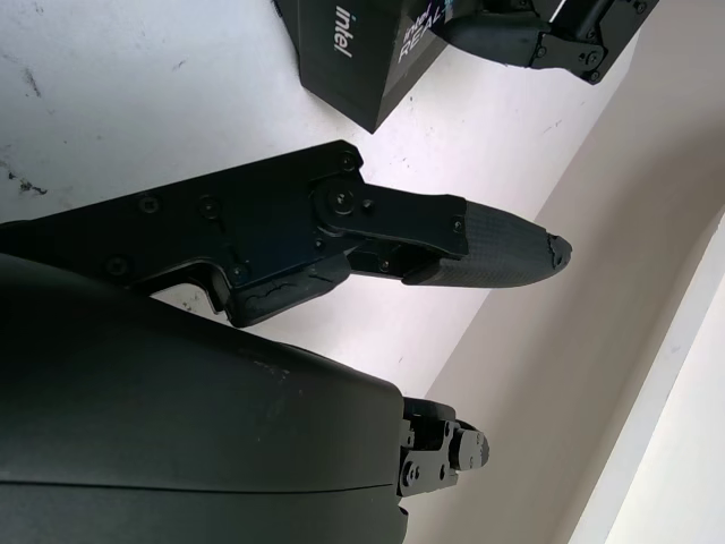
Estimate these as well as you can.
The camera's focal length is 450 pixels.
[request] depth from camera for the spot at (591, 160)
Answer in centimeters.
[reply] 66.8 cm or so.
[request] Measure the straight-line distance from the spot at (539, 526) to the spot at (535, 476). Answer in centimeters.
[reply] I get 4.9 cm.
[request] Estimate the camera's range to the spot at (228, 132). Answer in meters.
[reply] Somewhere near 0.149 m.
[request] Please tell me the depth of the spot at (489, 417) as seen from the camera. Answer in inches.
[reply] 21.3 in.
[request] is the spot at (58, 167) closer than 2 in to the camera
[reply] no
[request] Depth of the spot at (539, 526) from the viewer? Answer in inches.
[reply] Looks like 18.5 in.
